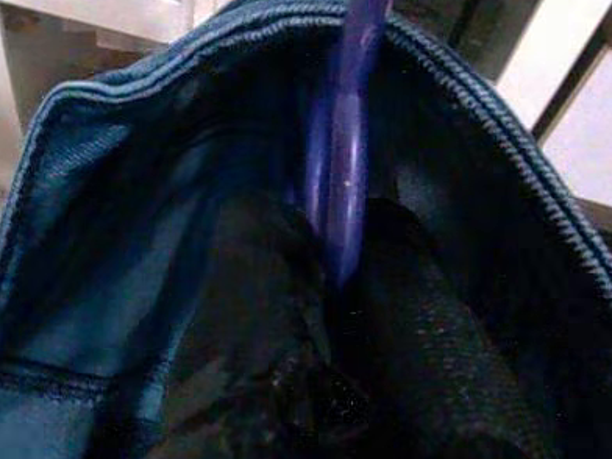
The difference in camera distance, the surface at (138, 428) minus the surface at (389, 30), is 2.2 in.
The straight-line distance between the surface at (222, 278) and the surface at (200, 52) is 1.4 in.
In camera coordinates, the surface at (222, 278) has a depth of 2.7 in.
A string stretched from the surface at (275, 255) to the surface at (166, 283) would measure 2.4 in.
Going straight from the surface at (138, 428) to the surface at (583, 153) covers 27.8 in.
The surface at (166, 283) is at a depth of 4.9 in.
The depth gap between the surface at (200, 52) and the farther surface at (583, 153) is 25.4 in.
